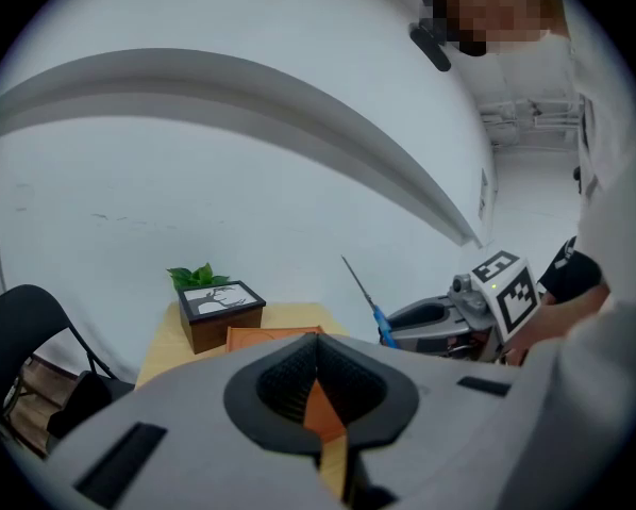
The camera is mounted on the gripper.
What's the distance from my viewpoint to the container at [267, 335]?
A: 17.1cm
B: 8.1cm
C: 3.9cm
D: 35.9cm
D: 35.9cm
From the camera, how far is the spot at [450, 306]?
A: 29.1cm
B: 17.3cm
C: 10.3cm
B: 17.3cm
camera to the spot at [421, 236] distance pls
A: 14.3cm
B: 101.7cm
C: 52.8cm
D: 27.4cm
B: 101.7cm
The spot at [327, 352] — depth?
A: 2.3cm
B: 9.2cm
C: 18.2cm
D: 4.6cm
B: 9.2cm
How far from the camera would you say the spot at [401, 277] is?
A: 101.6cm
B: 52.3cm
A: 101.6cm
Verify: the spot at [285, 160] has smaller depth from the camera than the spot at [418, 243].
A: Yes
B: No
A: Yes
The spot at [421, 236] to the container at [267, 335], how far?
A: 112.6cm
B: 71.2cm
A: 112.6cm
